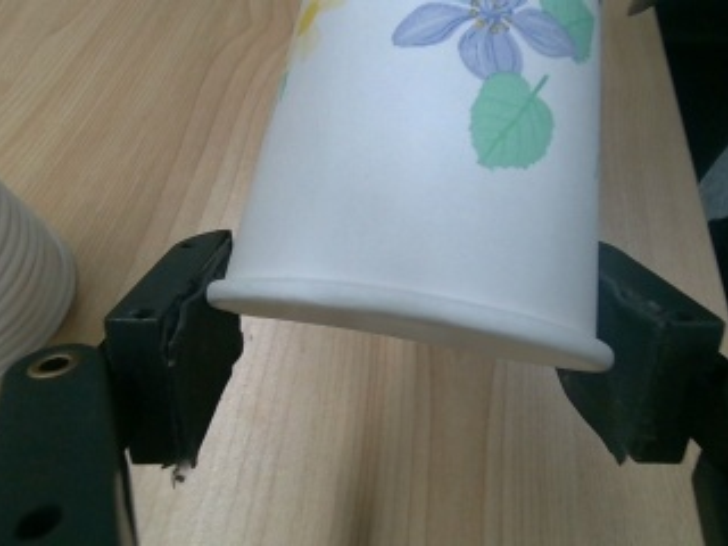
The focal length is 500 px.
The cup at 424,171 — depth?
0.061 meters
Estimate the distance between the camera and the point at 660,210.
0.212 meters
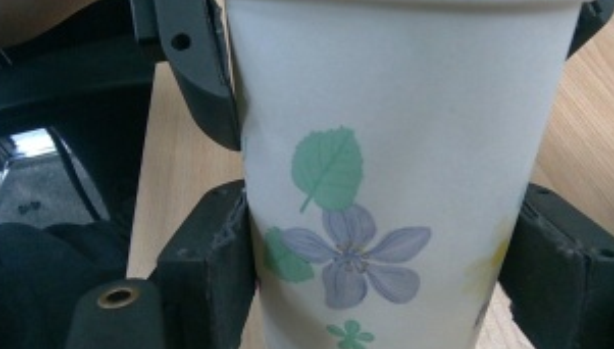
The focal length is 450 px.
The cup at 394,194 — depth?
0.064 meters
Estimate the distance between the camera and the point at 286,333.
0.086 meters
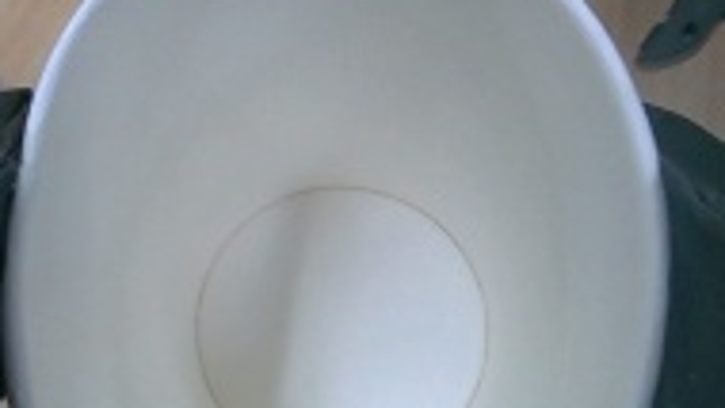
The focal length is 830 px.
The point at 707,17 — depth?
0.177 meters
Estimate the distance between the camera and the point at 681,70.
0.281 meters
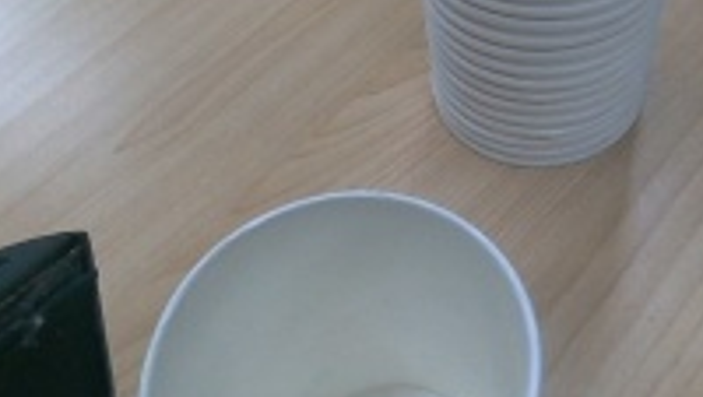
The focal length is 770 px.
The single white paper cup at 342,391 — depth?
0.213 meters
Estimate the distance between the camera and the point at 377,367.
0.207 meters
